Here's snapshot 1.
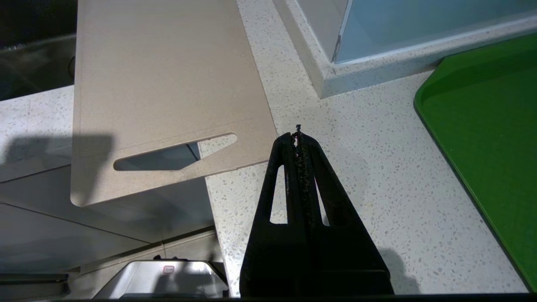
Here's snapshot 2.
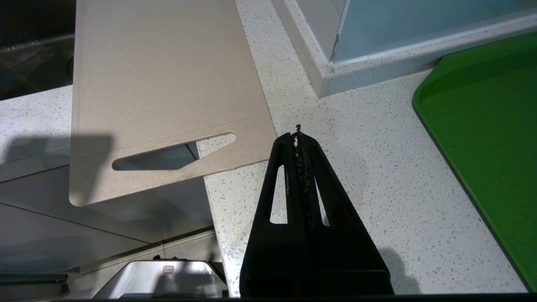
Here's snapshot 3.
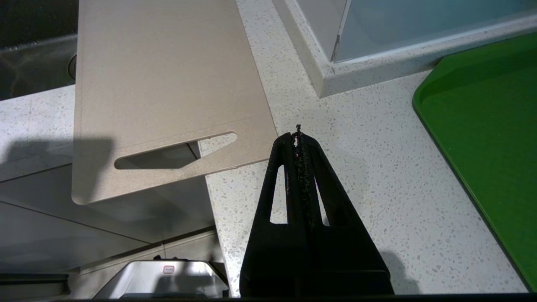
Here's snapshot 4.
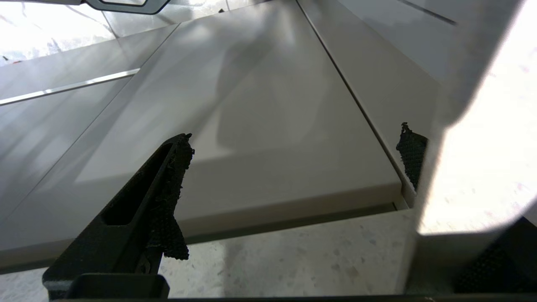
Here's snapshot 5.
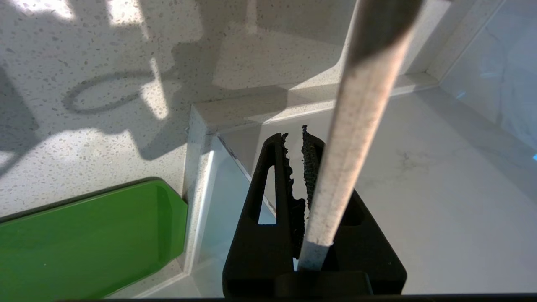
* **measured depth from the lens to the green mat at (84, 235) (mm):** 358
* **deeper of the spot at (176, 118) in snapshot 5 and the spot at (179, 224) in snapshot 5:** spot at (179, 224) in snapshot 5
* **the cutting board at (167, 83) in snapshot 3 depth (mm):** 363
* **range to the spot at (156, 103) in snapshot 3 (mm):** 350
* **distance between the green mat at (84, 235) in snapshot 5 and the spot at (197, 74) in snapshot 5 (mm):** 263
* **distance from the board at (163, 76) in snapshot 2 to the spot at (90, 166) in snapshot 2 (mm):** 146
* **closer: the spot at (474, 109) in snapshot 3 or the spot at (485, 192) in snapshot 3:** spot at (485, 192) in snapshot 3
